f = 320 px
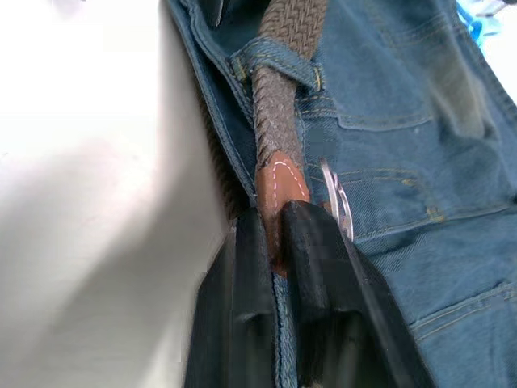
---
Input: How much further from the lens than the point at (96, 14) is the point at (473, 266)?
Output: 5.8 cm
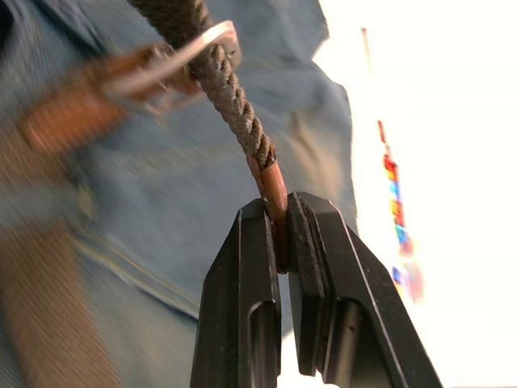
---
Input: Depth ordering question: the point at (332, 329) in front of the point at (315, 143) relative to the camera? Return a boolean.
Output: True
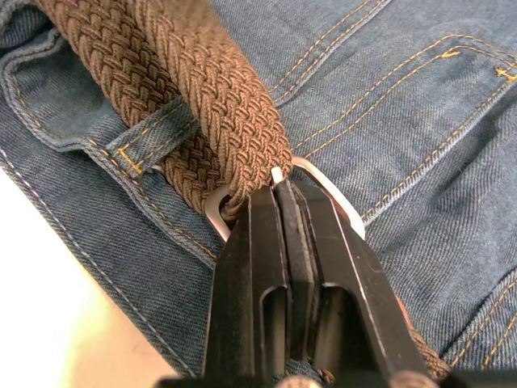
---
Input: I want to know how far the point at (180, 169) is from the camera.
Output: 10.8 cm
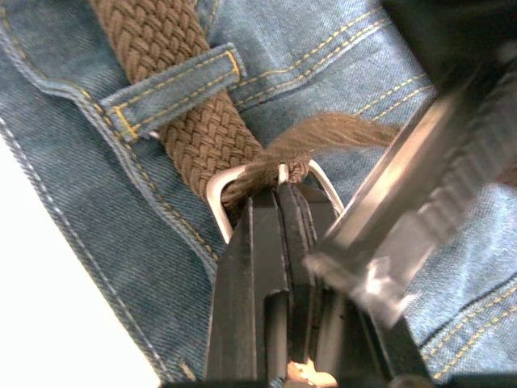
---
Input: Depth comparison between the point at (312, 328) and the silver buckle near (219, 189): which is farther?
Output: The silver buckle near (219, 189)
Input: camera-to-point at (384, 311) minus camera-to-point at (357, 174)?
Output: -6.0 cm
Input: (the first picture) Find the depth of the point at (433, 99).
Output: 25.8 cm
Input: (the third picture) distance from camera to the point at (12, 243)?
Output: 10.8 cm
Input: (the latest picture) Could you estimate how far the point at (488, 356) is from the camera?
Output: 10.9 cm
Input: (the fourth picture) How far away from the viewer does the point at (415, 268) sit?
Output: 6.6 cm
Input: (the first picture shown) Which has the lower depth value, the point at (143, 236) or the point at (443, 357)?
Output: The point at (143, 236)
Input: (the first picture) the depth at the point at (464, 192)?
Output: 23.0 cm
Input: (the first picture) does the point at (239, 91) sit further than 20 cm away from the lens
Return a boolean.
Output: False
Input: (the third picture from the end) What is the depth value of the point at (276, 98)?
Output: 26.5 cm
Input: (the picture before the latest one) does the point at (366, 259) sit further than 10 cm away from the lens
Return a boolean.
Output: False
